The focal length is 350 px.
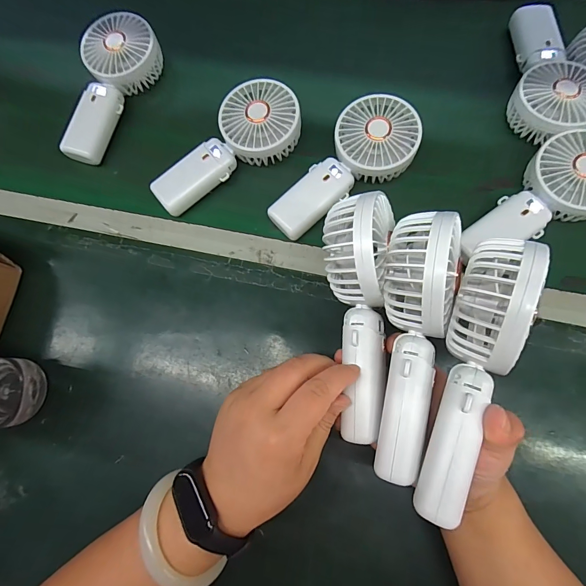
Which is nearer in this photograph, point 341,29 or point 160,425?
point 160,425

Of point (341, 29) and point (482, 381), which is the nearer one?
point (482, 381)

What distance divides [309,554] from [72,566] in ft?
0.602

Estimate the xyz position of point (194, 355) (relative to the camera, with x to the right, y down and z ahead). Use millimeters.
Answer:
(-98, 62, 354)

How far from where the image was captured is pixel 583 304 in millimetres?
348

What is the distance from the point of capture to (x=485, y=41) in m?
0.440

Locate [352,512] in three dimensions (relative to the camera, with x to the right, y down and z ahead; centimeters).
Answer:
(5.3, 19.3, 31.3)

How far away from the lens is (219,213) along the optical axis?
400mm

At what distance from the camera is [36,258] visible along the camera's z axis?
388 millimetres

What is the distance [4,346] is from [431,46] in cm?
61.0

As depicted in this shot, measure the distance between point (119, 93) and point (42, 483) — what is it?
1.401 ft

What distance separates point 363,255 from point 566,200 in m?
0.244

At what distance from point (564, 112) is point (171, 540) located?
514 millimetres

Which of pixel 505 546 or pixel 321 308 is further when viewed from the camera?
pixel 321 308

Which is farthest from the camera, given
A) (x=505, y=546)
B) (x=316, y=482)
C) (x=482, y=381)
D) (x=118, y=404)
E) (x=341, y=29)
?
(x=341, y=29)

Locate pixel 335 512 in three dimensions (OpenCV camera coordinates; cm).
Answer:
(3.8, 19.4, 31.3)

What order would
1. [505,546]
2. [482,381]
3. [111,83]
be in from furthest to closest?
1. [111,83]
2. [505,546]
3. [482,381]

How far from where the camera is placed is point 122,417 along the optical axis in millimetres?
345

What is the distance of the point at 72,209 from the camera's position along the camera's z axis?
0.404m

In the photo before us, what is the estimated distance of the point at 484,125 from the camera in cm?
40.8

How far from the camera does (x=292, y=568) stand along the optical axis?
0.304m

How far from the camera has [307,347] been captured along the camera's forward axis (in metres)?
0.349

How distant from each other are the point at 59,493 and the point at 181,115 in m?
0.441
